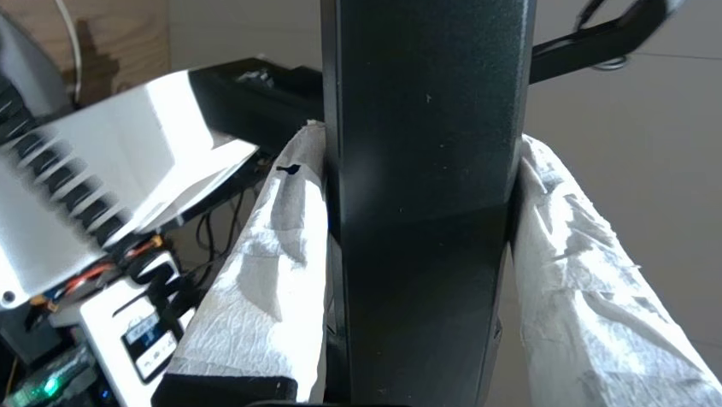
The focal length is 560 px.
From the camera, how far is pixel (151, 3)? -> Roughly 1197 millimeters
depth check: pixel (151, 201) vs pixel (445, 293), which is farther -> Pixel (151, 201)
What's the camera's distance to pixel (92, 13)? -> Roughly 1067 millimeters
What's the z-distance of pixel (179, 181) from the camera? -> Roughly 408 millimeters
Distance of pixel (128, 354) from the lens? -> Roughly 533 millimeters
What's the range from the camera to pixel (124, 314)? -> Roughly 532 millimeters
Quick check: how far is pixel (179, 181) from pixel (151, 201)? -> Roughly 24 millimeters
